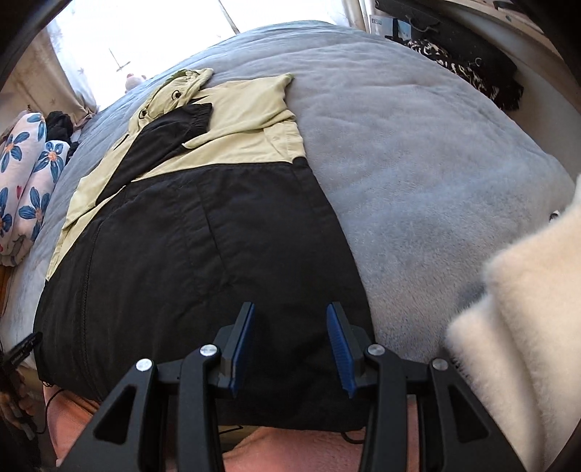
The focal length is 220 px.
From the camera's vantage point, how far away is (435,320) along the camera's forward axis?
0.347 ft

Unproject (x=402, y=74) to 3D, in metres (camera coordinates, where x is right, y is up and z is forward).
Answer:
(0.222, 0.348, 0.294)

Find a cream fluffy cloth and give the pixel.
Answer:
[519, 327]

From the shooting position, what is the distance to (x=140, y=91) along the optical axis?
665mm

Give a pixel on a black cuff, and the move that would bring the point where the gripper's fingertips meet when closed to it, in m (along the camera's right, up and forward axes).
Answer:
(189, 120), offset (-0.184, 0.270, 0.192)

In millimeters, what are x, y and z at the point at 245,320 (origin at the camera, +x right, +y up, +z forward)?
(-21, -33, 99)

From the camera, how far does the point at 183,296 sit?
144mm

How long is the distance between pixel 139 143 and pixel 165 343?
0.389 meters

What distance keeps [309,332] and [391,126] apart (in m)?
0.246

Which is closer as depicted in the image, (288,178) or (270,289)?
(270,289)

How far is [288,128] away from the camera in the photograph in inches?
9.70

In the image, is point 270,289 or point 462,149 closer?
point 270,289

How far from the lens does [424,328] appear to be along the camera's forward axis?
107 millimetres

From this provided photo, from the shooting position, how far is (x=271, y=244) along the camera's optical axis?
15.4 cm

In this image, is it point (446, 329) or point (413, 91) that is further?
point (413, 91)

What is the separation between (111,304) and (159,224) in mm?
93

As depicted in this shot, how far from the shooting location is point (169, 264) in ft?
0.528

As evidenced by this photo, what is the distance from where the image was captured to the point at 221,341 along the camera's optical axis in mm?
85

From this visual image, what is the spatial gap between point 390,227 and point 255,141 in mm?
190
